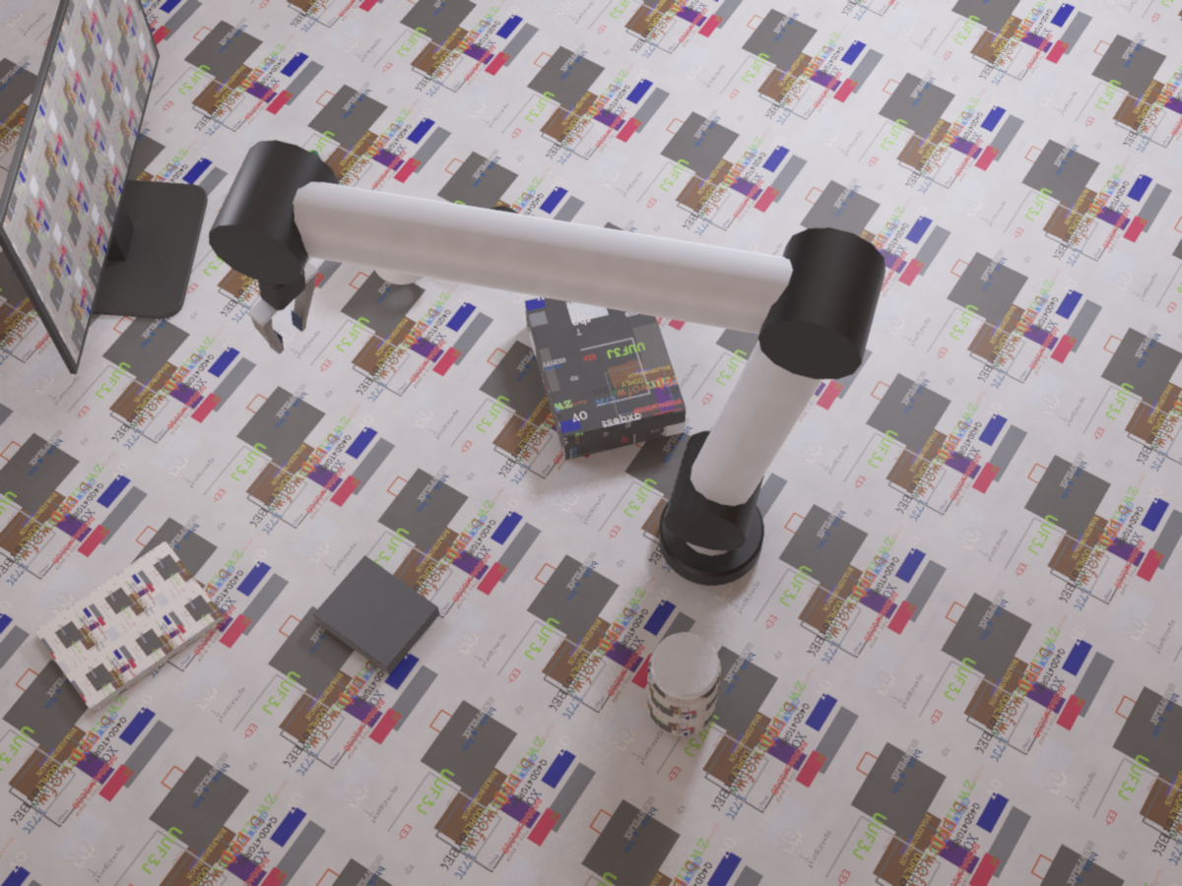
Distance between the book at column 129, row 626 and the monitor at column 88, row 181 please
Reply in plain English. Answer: I'd say 1.8 ft.
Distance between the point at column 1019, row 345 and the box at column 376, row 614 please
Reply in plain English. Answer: I'd say 3.0 ft.
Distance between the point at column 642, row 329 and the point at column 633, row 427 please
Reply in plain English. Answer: I'd say 0.4 ft.
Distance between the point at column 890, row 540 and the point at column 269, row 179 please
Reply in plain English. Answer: I'd say 3.0 ft.
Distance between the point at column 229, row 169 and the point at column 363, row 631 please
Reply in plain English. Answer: I'd say 2.5 ft.
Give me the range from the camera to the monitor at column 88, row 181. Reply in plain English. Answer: Its depth is about 7.2 ft.
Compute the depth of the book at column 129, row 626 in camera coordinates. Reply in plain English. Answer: About 7.0 ft.
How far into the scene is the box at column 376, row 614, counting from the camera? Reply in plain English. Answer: Depth: 7.0 ft.
